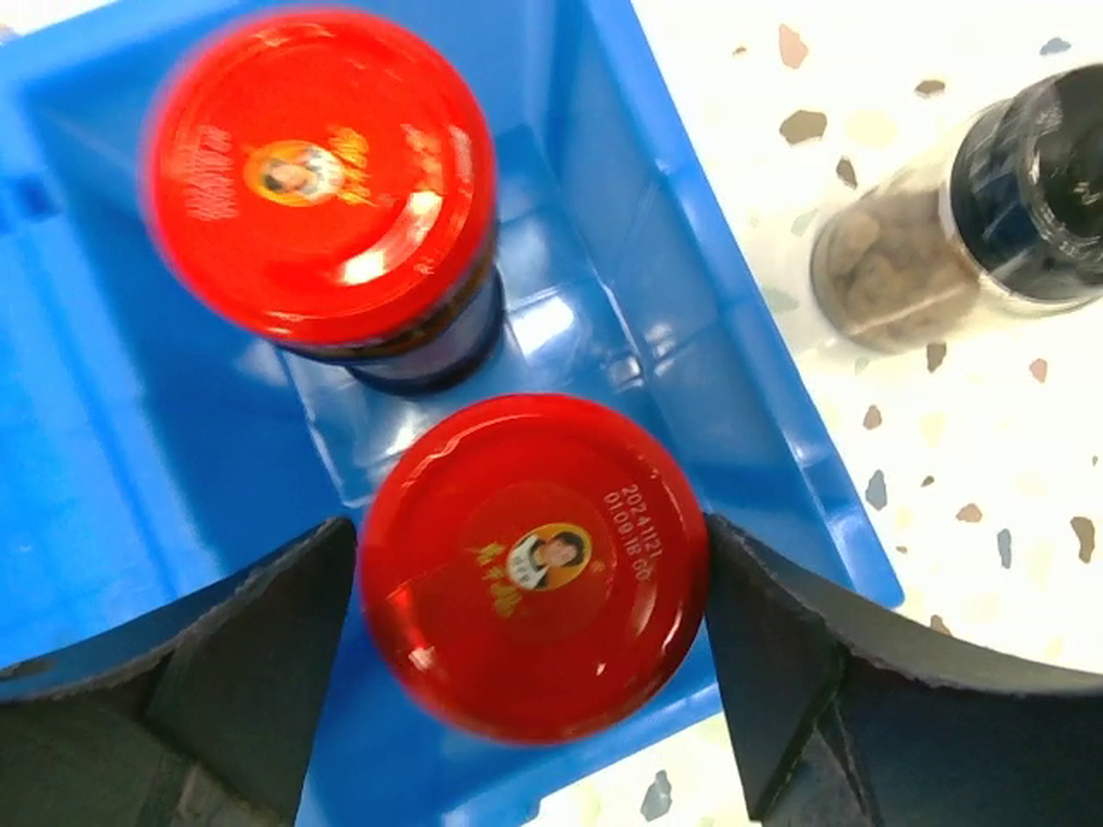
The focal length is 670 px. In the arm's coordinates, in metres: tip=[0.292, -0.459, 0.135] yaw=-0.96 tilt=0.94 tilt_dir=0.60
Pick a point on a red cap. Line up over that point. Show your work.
Red cap: at (535, 559)
Spot straight below the gripper: (525, 529)
Error right in the image ≈ 0.002 m
Error up in the image ≈ -0.004 m
Image right, in the arm's axes = (cos(yaw), sin(yaw)) = (cos(-0.96), sin(-0.96)) = (0.574, -0.819)
Image up, in the arm's axes = (-sin(yaw), cos(yaw)) = (0.819, 0.574)
Move = error right * image right + error up * image up = 0.002 * (0.574, -0.819) + (-0.004) * (0.819, 0.574) = (-0.002, -0.004) m
Goal = tip + move = (0.292, -0.459) + (-0.002, -0.004) = (0.290, -0.463) m
Length of the move = sqrt((-0.002)^2 + (-0.004)^2) = 0.004 m
Lined up already (within 0.02 m)? 0.004 < 0.02, so yes
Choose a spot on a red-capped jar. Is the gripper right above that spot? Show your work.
Red-capped jar: at (319, 164)
Spot straight below the gripper: (525, 529)
Error right in the image ≈ -0.038 m
Error up in the image ≈ 0.069 m
Image right, in the arm's axes = (cos(yaw), sin(yaw)) = (cos(-0.96), sin(-0.96)) = (0.574, -0.819)
Image up, in the arm's axes = (-sin(yaw), cos(yaw)) = (0.819, 0.574)
Move = error right * image right + error up * image up = -0.038 * (0.574, -0.819) + 0.069 * (0.819, 0.574) = (0.035, 0.071) m
Goal = tip + move = (0.292, -0.459) + (0.035, 0.071) = (0.327, -0.388) m
Length of the move = sqrt(0.035^2 + 0.071^2) = 0.079 m
Lined up (within 0.02 m)? 0.079 >= 0.02, so no
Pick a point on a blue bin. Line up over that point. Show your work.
Blue bin: at (169, 447)
Spot straight below the gripper: (525, 529)
Error right in the image ≈ -0.080 m
Error up in the image ≈ 0.018 m
Image right, in the arm's axes = (cos(yaw), sin(yaw)) = (cos(-0.96), sin(-0.96)) = (0.574, -0.819)
Image up, in the arm's axes = (-sin(yaw), cos(yaw)) = (0.819, 0.574)
Move = error right * image right + error up * image up = -0.080 * (0.574, -0.819) + 0.018 * (0.819, 0.574) = (-0.031, 0.076) m
Goal = tip + move = (0.292, -0.459) + (-0.031, 0.076) = (0.261, -0.383) m
Length of the move = sqrt((-0.031)^2 + 0.076^2) = 0.082 m
Lined up already (within 0.02 m)? 0.082 >= 0.02, so no
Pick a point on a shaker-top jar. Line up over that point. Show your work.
Shaker-top jar: at (990, 223)
Spot straight below the gripper: (525, 529)
Error right in the image ≈ 0.122 m
Error up in the image ≈ 0.078 m
Image right, in the arm's axes = (cos(yaw), sin(yaw)) = (cos(-0.96), sin(-0.96)) = (0.574, -0.819)
Image up, in the arm's axes = (-sin(yaw), cos(yaw)) = (0.819, 0.574)
Move = error right * image right + error up * image up = 0.122 * (0.574, -0.819) + 0.078 * (0.819, 0.574) = (0.134, -0.055) m
Goal = tip + move = (0.292, -0.459) + (0.134, -0.055) = (0.426, -0.514) m
Length of the move = sqrt(0.134^2 + (-0.055)^2) = 0.145 m
Lined up already (within 0.02 m)? 0.145 >= 0.02, so no
